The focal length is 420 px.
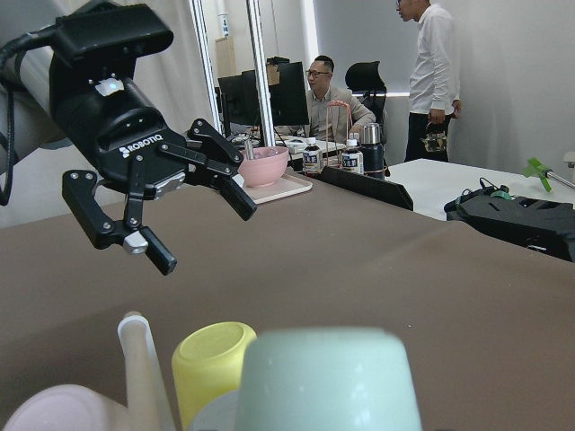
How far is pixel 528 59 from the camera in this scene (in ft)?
7.97

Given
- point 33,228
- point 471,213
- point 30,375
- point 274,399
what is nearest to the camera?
point 274,399

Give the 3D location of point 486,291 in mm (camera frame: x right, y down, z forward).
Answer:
(276, 108, 580)

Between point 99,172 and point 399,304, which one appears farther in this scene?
point 399,304

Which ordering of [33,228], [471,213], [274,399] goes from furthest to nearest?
[33,228] > [471,213] > [274,399]

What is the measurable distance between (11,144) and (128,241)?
0.19 metres

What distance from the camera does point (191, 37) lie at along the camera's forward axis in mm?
1876

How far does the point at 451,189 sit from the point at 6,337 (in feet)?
3.94

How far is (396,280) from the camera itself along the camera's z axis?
638 mm

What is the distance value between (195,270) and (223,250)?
0.09 m

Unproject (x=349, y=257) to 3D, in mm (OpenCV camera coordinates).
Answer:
(107, 76, 737)

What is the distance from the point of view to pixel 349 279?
0.66 meters

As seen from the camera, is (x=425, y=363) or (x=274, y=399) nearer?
(x=274, y=399)

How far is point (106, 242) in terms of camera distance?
0.986ft

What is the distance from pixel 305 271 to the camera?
70.5 centimetres

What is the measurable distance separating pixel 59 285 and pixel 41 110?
471mm

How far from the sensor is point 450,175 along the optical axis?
1.46 meters

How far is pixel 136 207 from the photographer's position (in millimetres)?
311

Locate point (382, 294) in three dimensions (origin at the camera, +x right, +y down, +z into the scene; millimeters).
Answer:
(137, 117, 606)

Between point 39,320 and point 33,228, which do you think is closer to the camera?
point 39,320

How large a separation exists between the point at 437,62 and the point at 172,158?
238.3 centimetres

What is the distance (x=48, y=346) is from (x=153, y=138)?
0.41 m

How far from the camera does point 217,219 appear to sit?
1.02 meters
